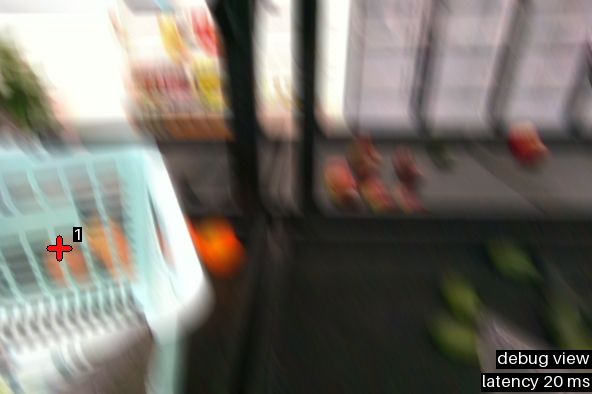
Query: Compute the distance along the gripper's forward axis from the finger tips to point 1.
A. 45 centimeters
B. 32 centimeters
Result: B. 32 centimeters
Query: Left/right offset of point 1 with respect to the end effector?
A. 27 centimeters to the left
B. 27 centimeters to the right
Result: A. 27 centimeters to the left
